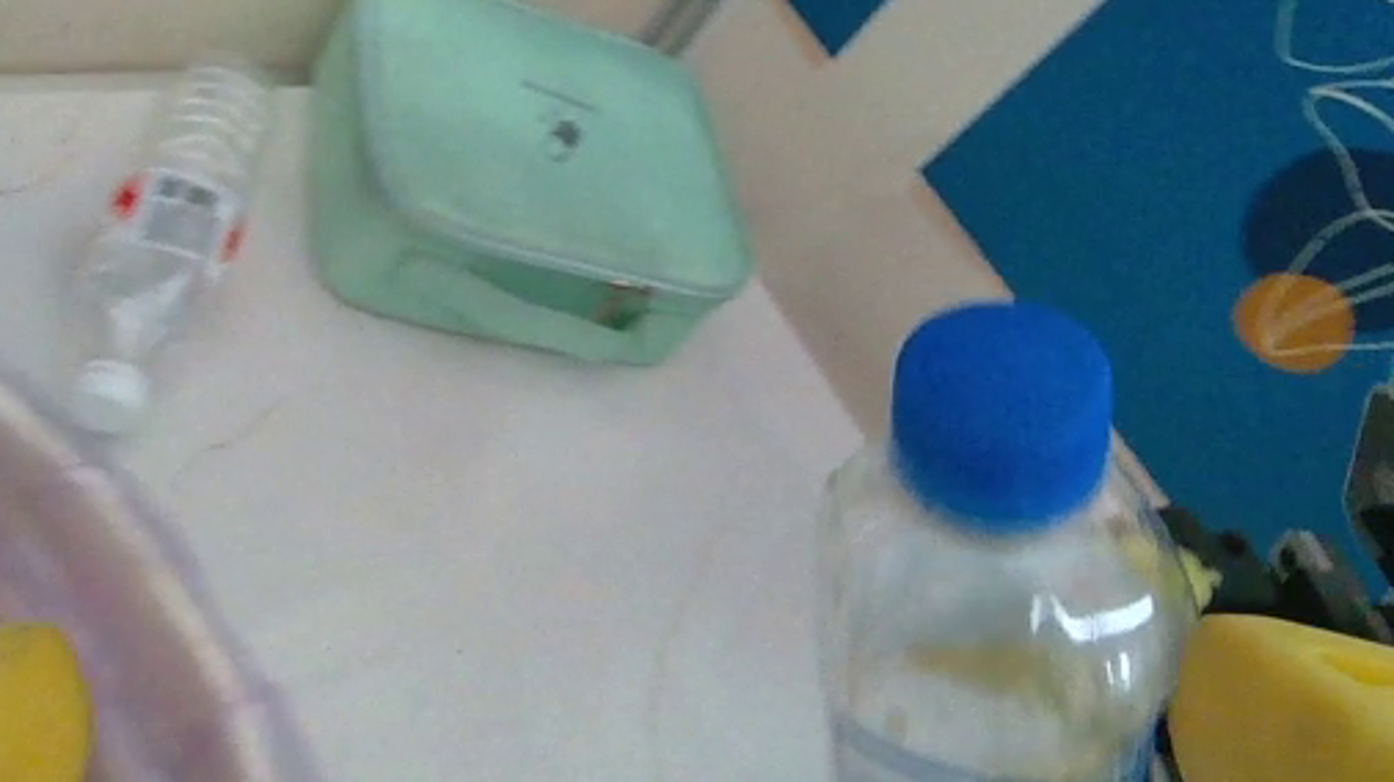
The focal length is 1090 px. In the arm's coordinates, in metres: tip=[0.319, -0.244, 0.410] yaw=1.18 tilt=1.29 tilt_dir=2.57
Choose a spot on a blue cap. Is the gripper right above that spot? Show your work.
Blue cap: pixel (1001, 408)
Where the gripper would land: below the picture
Gap right in the picture ≈ 0.060 m
Gap up in the picture ≈ 0.052 m
Picture right, in the arm's axes = (cos(yaw), sin(yaw)) = (cos(1.18), sin(1.18)) = (0.381, 0.925)
Picture up, in the arm's axes = (-sin(yaw), cos(yaw)) = (-0.925, 0.381)
Move = gap right × picture right + gap up × picture up = 0.060 × (0.381, 0.925) + 0.052 × (-0.925, 0.381) = (-0.025, 0.075) m
Target = tip + move = (0.319, -0.244) + (-0.025, 0.075) = (0.294, -0.169) m
Length of the move = √((-0.025)² + 0.075²) = 0.079 m
Lined up (within 0.02 m)? 0.079 ≥ 0.02, so no
